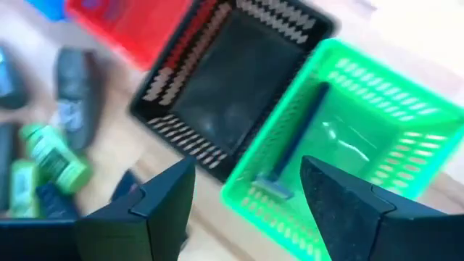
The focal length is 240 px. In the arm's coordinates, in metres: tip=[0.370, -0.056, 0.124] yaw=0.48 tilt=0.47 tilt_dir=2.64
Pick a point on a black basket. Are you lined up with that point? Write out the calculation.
Black basket: at (242, 43)
Spot straight below the gripper: (278, 153)
Offset right in the image ≈ -0.036 m
Offset up in the image ≈ 0.113 m
Image right, in the arm's axes = (cos(yaw), sin(yaw)) = (cos(0.48), sin(0.48)) = (0.887, 0.462)
Image up, in the arm's axes = (-sin(yaw), cos(yaw)) = (-0.462, 0.887)
Move = offset right · image right + offset up · image up = -0.036 · (0.887, 0.462) + 0.113 · (-0.462, 0.887) = (-0.084, 0.084) m
Goal = tip + move = (0.370, -0.056) + (-0.084, 0.084) = (0.286, 0.028) m
Distance to move = √((-0.084)² + 0.084²) = 0.119 m
Lined up (within 0.02 m)? 0.119 ≥ 0.02, so no
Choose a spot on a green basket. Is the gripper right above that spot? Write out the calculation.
Green basket: at (384, 131)
Spot straight below the gripper: (278, 153)
Offset right in the image ≈ 0.096 m
Offset up in the image ≈ 0.022 m
Image right, in the arm's axes = (cos(yaw), sin(yaw)) = (cos(0.48), sin(0.48)) = (0.887, 0.462)
Image up, in the arm's axes = (-sin(yaw), cos(yaw)) = (-0.462, 0.887)
Move = offset right · image right + offset up · image up = 0.096 · (0.887, 0.462) + 0.022 · (-0.462, 0.887) = (0.075, 0.064) m
Goal = tip + move = (0.370, -0.056) + (0.075, 0.064) = (0.445, 0.008) m
Distance to move = √(0.075² + 0.064²) = 0.099 m
Lined up (within 0.02 m)? 0.099 ≥ 0.02, so no
